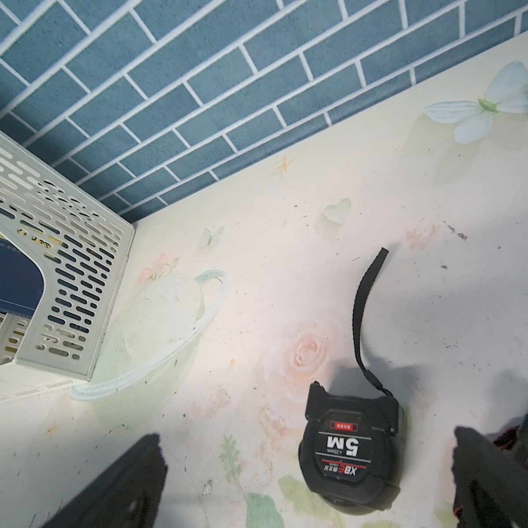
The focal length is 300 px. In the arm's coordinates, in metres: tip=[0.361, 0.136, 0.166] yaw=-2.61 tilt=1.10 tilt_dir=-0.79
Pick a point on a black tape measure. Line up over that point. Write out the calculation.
Black tape measure: pixel (353, 441)
Spot straight below the gripper: (387, 462)
Gap right in the image ≈ -0.021 m
Gap up in the image ≈ 0.012 m
Image right, in the arm's axes = (cos(yaw), sin(yaw)) = (cos(-2.61), sin(-2.61)) = (-0.862, -0.507)
Image up, in the arm's axes = (-sin(yaw), cos(yaw)) = (0.507, -0.862)
Move = gap right · image right + gap up · image up = -0.021 · (-0.862, -0.507) + 0.012 · (0.507, -0.862) = (0.024, 0.000) m
New position = tip + move = (0.361, 0.136) + (0.024, 0.000) = (0.385, 0.136) m
Length of the move = √(0.024² + 0.000²) = 0.024 m
Lined up already (within 0.02 m)? 0.024 ≥ 0.02, so no
